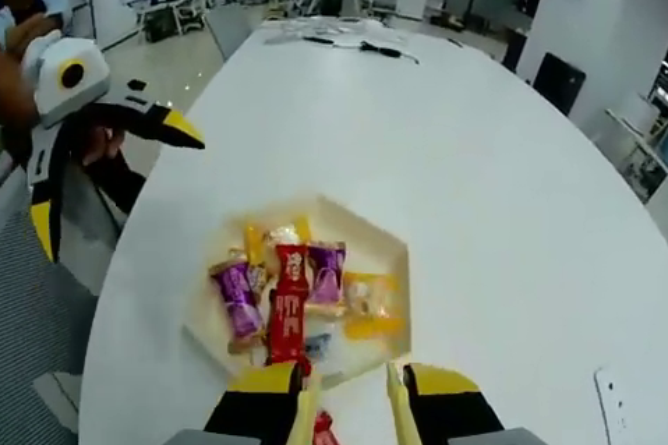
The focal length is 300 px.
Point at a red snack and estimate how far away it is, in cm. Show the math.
Location: (294, 281)
Opposite edges: (291, 244), (292, 290)
Span in the image = √((292 − 291)² + (290 − 244)²) = 46 px
Actual span ≈ 4.5 cm
Distance from the camera = focal length × actual span ÷ span in the image = 300 × 4.5 ÷ 46 = 29.3 cm
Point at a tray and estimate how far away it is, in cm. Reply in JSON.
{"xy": [375, 250], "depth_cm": 31.2}
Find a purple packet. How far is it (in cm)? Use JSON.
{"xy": [229, 274], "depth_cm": 24.9}
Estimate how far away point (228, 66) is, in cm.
66.2
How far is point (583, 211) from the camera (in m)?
0.457
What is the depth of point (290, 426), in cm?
6.4
